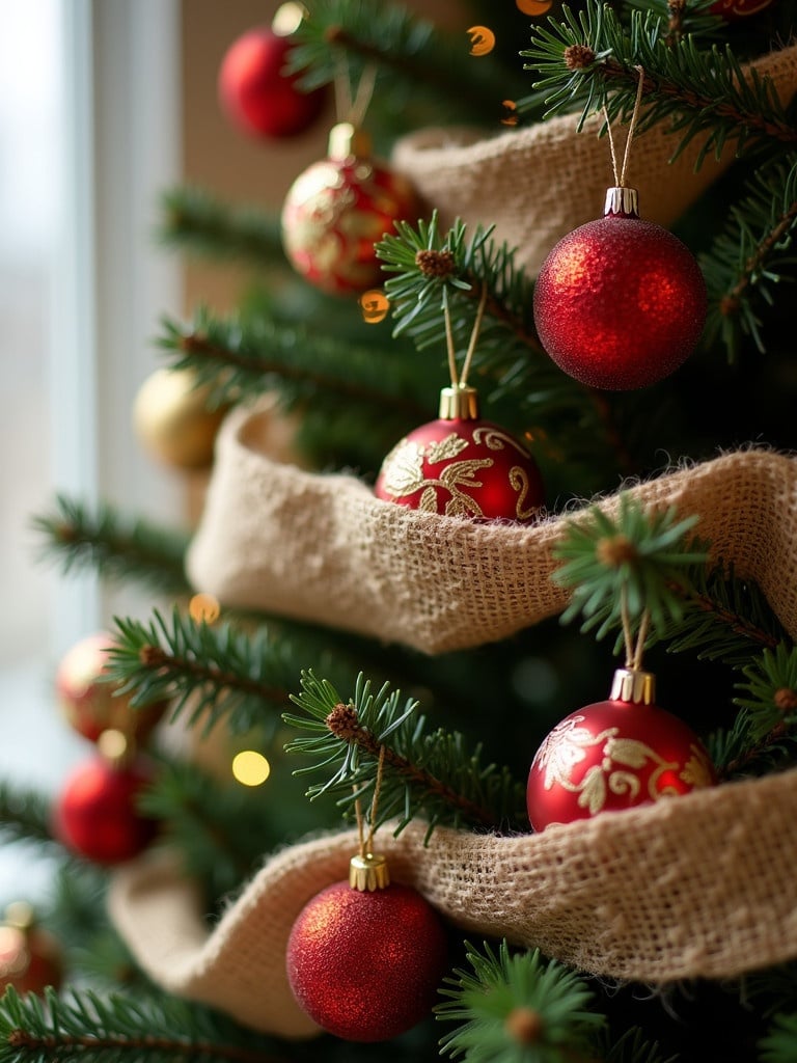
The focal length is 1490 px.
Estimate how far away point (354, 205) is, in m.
0.710
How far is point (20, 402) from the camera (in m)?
1.175
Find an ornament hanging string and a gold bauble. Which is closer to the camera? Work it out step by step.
Ornament hanging string: pixel (630, 133), depth ≈ 56.3 cm
Gold bauble: pixel (176, 418), depth ≈ 87.7 cm
Compare the depths: 56.3 < 87.7
Closer to the camera: ornament hanging string
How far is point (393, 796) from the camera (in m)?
0.598
